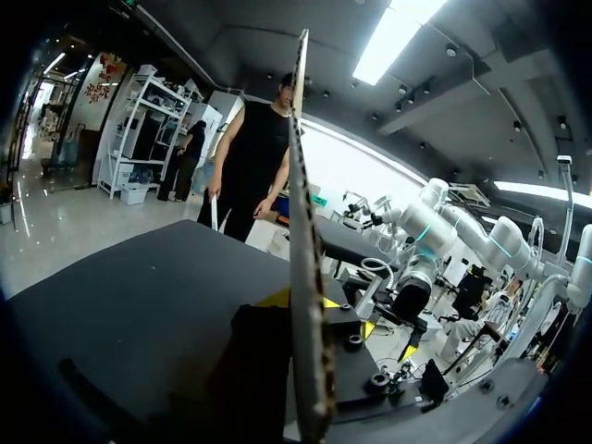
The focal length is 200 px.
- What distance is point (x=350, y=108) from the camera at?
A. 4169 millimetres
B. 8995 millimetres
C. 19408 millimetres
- A. 4169 millimetres
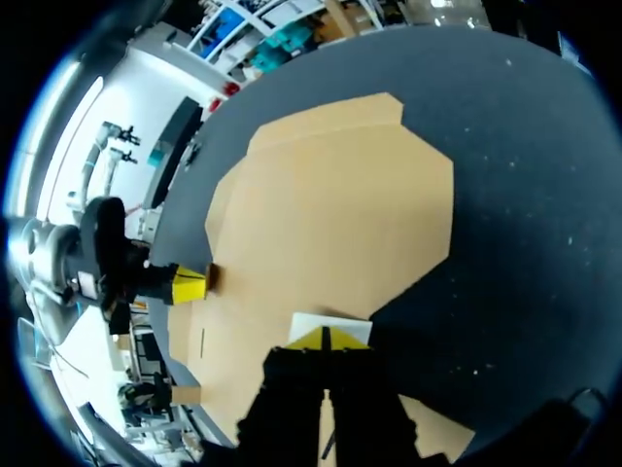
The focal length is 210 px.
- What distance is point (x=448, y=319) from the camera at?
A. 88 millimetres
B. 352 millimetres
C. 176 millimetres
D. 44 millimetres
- A. 88 millimetres
